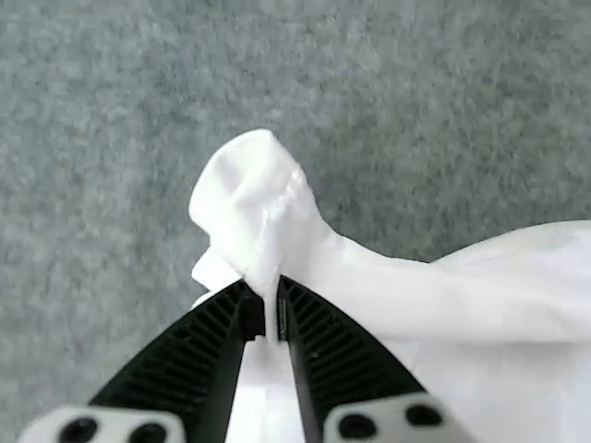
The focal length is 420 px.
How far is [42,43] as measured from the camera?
17.6 centimetres

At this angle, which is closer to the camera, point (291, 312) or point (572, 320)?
point (291, 312)

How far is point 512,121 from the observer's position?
18.0cm

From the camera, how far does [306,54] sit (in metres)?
0.177

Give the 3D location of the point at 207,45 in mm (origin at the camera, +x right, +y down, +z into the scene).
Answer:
(-32, -71, 176)

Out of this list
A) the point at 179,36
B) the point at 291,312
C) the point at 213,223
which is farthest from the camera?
the point at 179,36

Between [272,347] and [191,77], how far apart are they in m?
0.114

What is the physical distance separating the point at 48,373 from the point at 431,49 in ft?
0.698

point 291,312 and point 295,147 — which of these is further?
point 295,147

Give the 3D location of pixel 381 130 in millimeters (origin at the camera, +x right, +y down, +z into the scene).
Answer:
(41, -37, 179)

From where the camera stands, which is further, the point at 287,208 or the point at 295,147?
the point at 295,147

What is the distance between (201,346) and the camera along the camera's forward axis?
0.098 m

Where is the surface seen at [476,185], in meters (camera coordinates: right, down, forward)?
(0.081, -0.013, 0.179)

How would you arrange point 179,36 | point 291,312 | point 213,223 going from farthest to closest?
point 179,36 > point 213,223 > point 291,312

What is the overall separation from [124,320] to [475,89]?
17.8cm

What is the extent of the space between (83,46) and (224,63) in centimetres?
5.9

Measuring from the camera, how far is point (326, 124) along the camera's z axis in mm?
178

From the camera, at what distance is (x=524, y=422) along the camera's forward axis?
0.510 ft

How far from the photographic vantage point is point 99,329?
17.8 centimetres

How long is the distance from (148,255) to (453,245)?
129 mm

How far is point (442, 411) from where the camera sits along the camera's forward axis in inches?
2.94

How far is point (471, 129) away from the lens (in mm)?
179

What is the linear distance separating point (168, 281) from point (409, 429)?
12.8 cm
